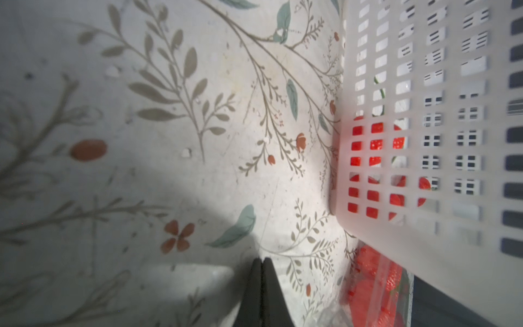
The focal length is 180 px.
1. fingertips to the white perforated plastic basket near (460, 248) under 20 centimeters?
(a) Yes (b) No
a
